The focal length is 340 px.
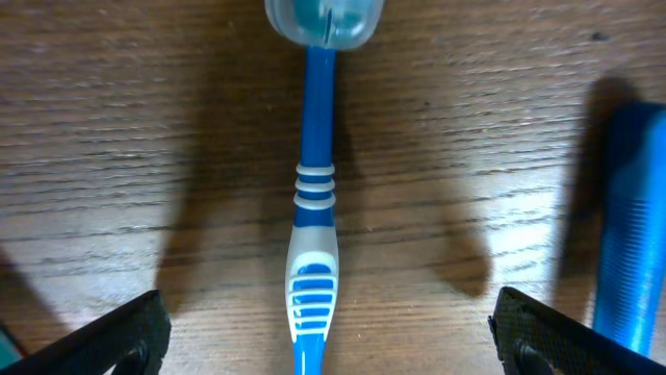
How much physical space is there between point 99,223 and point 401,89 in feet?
0.268

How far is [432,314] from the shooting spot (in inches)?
4.08

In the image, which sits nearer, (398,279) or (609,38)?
(609,38)

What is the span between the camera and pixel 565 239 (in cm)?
9.3

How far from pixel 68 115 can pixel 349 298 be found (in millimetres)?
84

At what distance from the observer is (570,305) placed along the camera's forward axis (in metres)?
0.104

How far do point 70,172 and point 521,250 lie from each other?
4.67 inches

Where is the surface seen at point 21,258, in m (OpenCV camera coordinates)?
(-0.083, 0.019, 0.089)

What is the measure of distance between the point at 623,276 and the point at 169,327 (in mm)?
122

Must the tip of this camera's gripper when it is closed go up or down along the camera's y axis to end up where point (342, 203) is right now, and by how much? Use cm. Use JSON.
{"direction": "up", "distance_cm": 3.0}

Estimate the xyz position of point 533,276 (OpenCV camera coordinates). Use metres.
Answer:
(0.059, 0.026, 0.099)

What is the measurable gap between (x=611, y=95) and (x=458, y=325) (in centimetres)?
7.5

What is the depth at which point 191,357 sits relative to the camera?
0.355 feet

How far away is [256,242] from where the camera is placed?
0.295 feet

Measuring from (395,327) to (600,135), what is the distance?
7.6 cm

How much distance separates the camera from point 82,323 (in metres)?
0.100

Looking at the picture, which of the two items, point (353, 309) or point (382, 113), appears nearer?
point (382, 113)

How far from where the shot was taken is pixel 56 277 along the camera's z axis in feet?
0.303

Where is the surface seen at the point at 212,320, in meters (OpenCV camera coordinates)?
(-0.036, 0.040, 0.101)

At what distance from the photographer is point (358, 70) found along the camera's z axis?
7.2 cm

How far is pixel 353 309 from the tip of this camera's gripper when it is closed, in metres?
0.010

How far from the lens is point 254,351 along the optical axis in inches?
4.24

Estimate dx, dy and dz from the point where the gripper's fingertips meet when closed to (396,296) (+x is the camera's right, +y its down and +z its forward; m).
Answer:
(0.020, -0.002, 0.005)

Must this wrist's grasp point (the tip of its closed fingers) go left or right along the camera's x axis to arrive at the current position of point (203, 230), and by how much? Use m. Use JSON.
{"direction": "left", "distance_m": 0.033}
